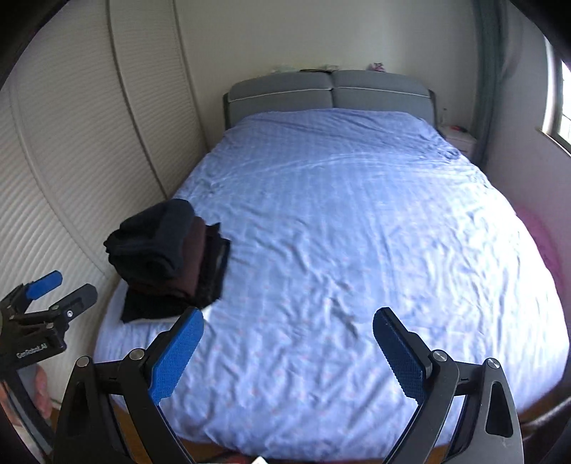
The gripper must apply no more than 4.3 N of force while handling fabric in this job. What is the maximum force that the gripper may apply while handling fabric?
The gripper may apply a maximum force of 4.3 N.
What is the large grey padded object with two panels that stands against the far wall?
It is the headboard of a bed.
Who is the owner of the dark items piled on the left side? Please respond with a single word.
Unknown
which of the bare sheet at (357, 232) and the spot at pixel (209, 176) does the camera see from farther away
the spot at pixel (209, 176)
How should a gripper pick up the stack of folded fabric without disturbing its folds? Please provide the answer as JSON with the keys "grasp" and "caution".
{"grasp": "Take hold of several layers together along a folded edge and lift slowly.", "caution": "Avoid pulling on a single layer, as the stack may unfold or topple."}
I wonder if the white nightstand at (460, 140) is further away from the camera than the spot at pixel (267, 389). Answer yes or no.
yes
